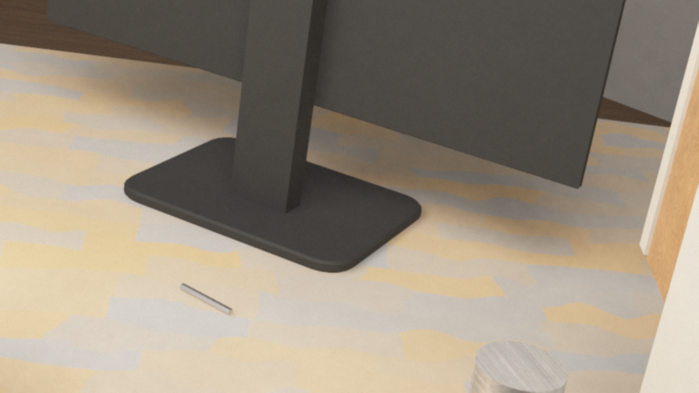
Can you measure the surface at 529,250 to the monitor located at 370,71? Around 8.4 inches, point to point.
How far back from the lens is the monitor located at 370,71? The camera is 36.8 inches from the monitor located at 370,71.
How far back from the lens is the surface at 401,58? I'd say 36.1 inches.
distance from camera to the surface at 529,250? 39.7 inches.
depth from camera for the surface at 471,16 It's 34.6 inches away.
